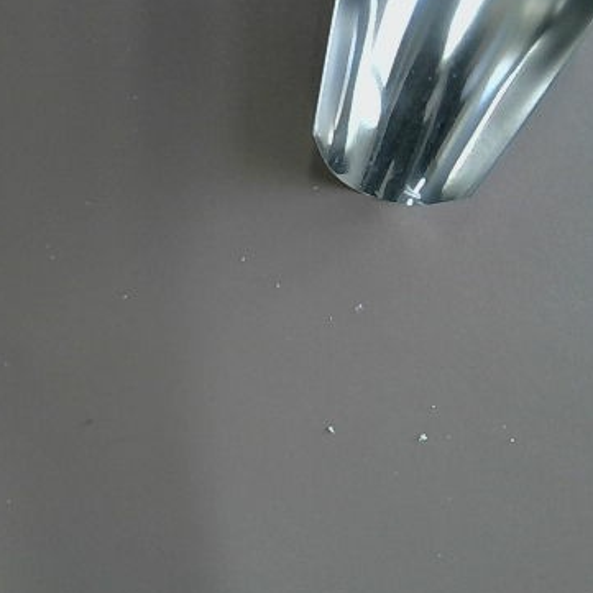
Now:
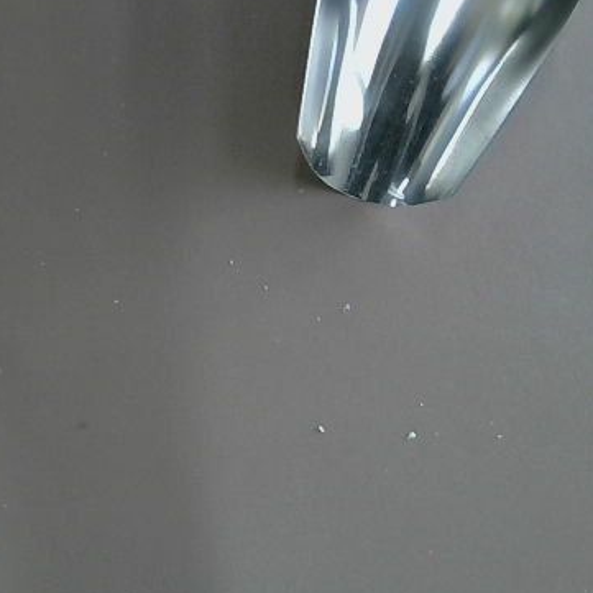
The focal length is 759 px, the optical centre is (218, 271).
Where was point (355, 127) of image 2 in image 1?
[372, 124]
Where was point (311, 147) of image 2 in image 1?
[327, 143]
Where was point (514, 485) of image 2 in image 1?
[526, 490]
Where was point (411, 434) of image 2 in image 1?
[422, 436]
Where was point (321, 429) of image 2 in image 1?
[331, 430]
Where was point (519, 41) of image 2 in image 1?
[542, 39]
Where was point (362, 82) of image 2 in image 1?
[380, 79]
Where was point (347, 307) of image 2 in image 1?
[360, 307]
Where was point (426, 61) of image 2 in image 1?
[446, 58]
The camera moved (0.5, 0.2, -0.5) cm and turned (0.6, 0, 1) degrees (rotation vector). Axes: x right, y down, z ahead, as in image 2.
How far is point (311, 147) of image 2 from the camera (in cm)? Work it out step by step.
Same point in image 1: (327, 143)
Lens distortion: small
With the camera's turn undone = (327, 143) rotated by (-0.6, 0, -1) degrees = (325, 149)
Disparity in x = 325 - 311 = 14 px
Pixels from centre = 325 - 218 = 107 px
Depth = (focal length · move right - pixels from centre · move ahead) / disparity = (759 · 0.5 - 107 · (-0.5)) / 14 = (379.5 - (-53.5)) / 14 = 433 / 14 = 30.9 cm
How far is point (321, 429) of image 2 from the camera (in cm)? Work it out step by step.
Same point in image 1: (331, 430)
Lens distortion: small
With the camera's turn undone = (331, 430) rotated by (-0.6, 0, -1) degrees = (334, 436)
Disparity in x = 334 - 321 = 13 px
Pixels from centre = 334 - 218 = 116 px
Depth = (focal length · move right - pixels from centre · move ahead) / disparity = (759 · 0.5 - 116 · (-0.5)) / 13 = (379.5 - (-58)) / 13 = 437.5 / 13 = 33.7 cm
